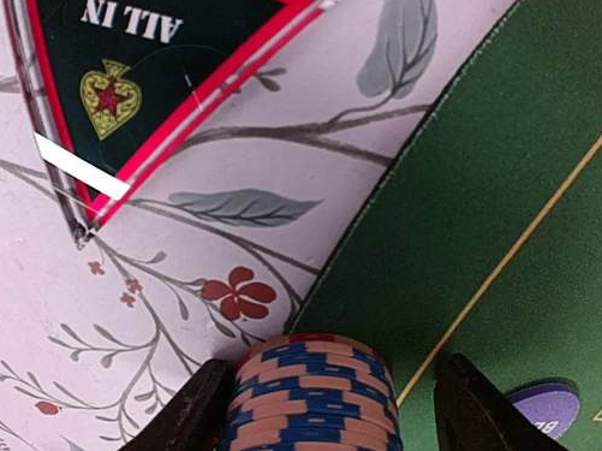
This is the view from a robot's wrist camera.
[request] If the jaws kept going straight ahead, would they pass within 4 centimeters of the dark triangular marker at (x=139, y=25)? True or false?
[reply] false
